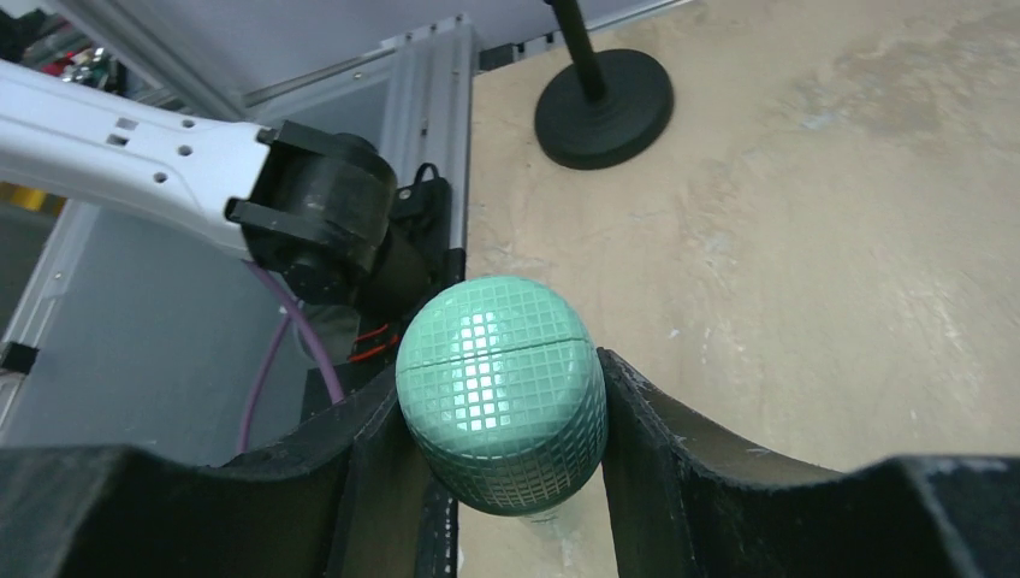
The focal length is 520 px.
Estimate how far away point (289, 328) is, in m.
0.433
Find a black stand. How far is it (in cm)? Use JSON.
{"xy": [604, 111], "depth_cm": 39.2}
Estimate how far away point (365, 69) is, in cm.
55.8
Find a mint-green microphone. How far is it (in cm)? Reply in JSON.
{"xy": [500, 385], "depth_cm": 9.1}
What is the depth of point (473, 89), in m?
0.487
